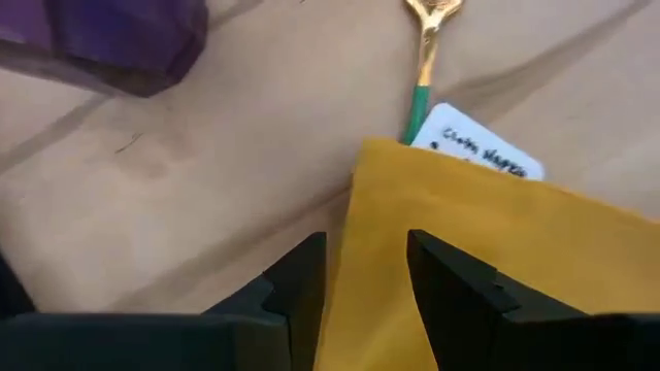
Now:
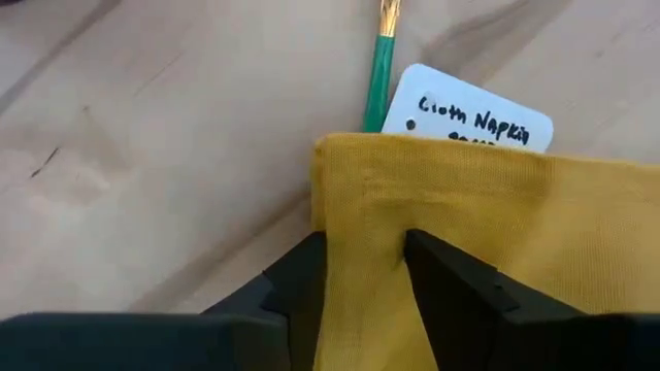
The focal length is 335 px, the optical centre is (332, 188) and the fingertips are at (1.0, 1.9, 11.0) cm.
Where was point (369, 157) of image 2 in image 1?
[398, 163]
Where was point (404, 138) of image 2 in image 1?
[428, 152]
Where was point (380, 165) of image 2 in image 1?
[405, 171]
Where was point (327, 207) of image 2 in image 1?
[356, 199]
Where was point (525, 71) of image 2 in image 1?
[522, 121]
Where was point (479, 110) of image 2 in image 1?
[488, 147]
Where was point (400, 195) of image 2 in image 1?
[418, 198]
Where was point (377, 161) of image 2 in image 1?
[404, 167]
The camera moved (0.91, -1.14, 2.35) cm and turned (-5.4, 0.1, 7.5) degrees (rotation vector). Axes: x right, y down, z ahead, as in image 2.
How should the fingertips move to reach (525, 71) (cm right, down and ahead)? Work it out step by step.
Match in image 1: (522, 121)
Lens distortion: small
With the camera's turn undone = (522, 121) rotated by (5.4, -0.1, -7.5) degrees = (514, 62)
Disparity in x = 514 - 525 = -11 px
Pixels from centre = 514 - 332 = 182 px
Depth = (focal length * move right - pixels from centre * move ahead) / disparity = (335 * 0.91 - 182 * 2.35) / (-11) = (304.85 - 427.7) / (-11) = -122.85 / (-11) = 11.2 cm
Right of the camera = (x - centre x) * depth / focal length = (525 - 332) * 11.2 / 335 = 6.5 cm
Down from the camera = (y - centre y) * depth / focal length = (71 - 188) * 11.2 / 335 = -3.9 cm
Offset = (right, down, depth) - fingertips = (6.5, -3.9, 11.2) - (1.0, 1.9, 11.0) = (5.5, -5.8, 0.2) cm
If I closed now, would that point be between the fingertips? no
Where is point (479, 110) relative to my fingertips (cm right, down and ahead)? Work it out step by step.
Match in image 1: (488, 147)
Lens distortion: small
With the camera's turn undone = (488, 147) rotated by (5.4, -0.1, -7.5) degrees = (481, 94)
Disparity in y = 94 - 110 = -16 px
Pixels from centre = 94 - 188 = -94 px
Depth = (focal length * move down - pixels from centre * move ahead) / disparity = (335 * (-1.14) - (-94) * 2.35) / (-16) = (-381.9 - (-220.9)) / (-16) = -161 / (-16) = 10.1 cm
Right of the camera = (x - centre x) * depth / focal length = (479 - 332) * 10.1 / 335 = 4.4 cm
Down from the camera = (y - centre y) * depth / focal length = (110 - 188) * 10.1 / 335 = -2.4 cm
Offset = (right, down, depth) - fingertips = (4.4, -2.4, 10.1) - (1.0, 1.9, 11.0) = (3.4, -4.3, -0.9) cm
If I closed now, would that point be between the fingertips? no
